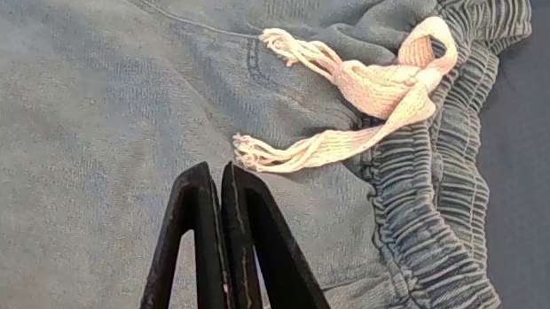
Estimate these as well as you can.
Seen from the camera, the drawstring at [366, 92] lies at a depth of 34.9 centimeters.
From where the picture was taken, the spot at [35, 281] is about 30.2 centimeters away.
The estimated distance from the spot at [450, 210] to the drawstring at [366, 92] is 8.1 centimeters.
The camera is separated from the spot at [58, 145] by 32.8 centimeters.
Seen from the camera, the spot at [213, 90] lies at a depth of 35.4 centimeters.
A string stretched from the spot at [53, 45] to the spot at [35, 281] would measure 15.0 centimeters.
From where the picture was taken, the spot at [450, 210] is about 34.3 centimeters away.
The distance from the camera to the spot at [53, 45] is 35.1 centimeters.
